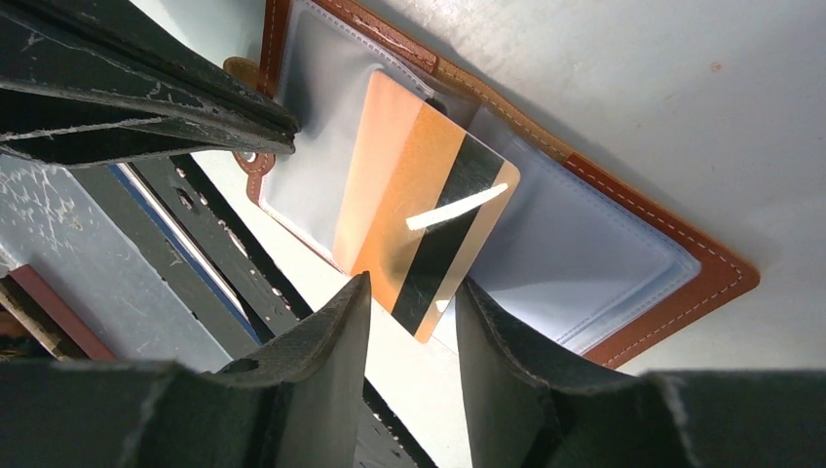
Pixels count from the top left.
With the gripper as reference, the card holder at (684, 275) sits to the right.
